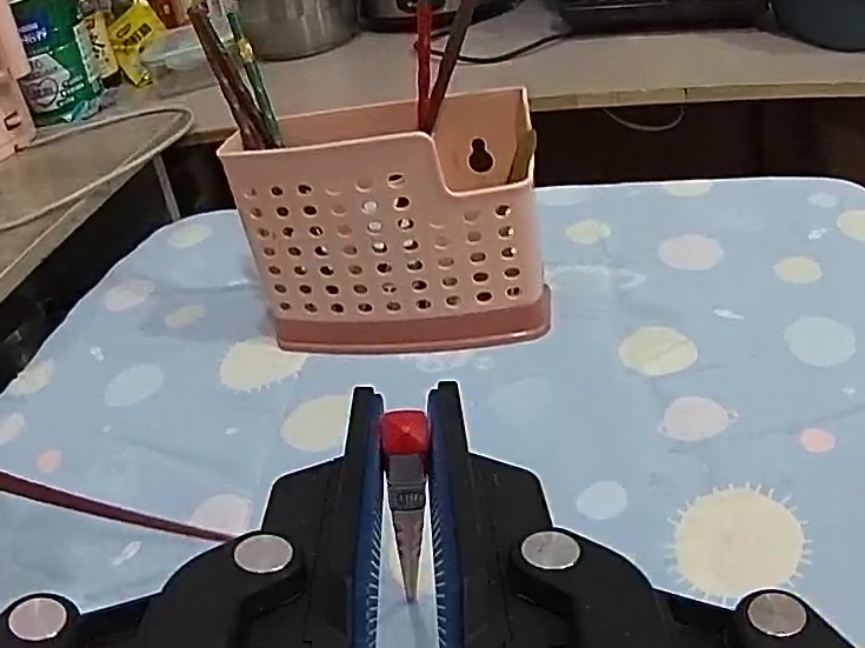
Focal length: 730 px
> Teleop here, how wide is the pink perforated utensil holder so I can set the jaws? Tell me briefly.
Close to 17.9 centimetres.
> How far into the scene is the pink perforated utensil holder, counting from the camera? Tell me briefly.
Depth: 43.5 centimetres.
